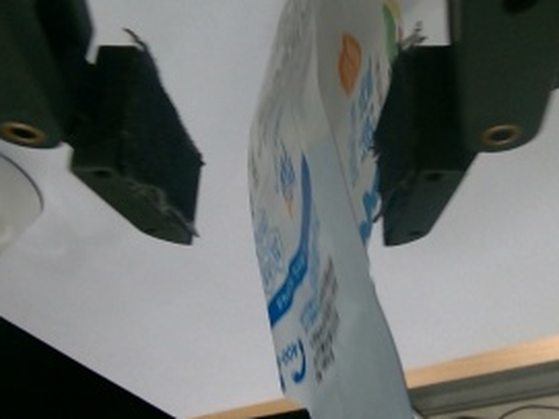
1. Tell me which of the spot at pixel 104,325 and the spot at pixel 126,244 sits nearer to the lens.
the spot at pixel 126,244
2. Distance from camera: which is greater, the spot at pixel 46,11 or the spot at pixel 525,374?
the spot at pixel 525,374
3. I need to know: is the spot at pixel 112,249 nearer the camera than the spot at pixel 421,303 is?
no
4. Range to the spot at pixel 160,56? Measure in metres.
0.251 meters
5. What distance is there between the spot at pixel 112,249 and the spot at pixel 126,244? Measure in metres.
0.018 meters
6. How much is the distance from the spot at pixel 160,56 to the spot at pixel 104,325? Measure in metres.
0.340 meters
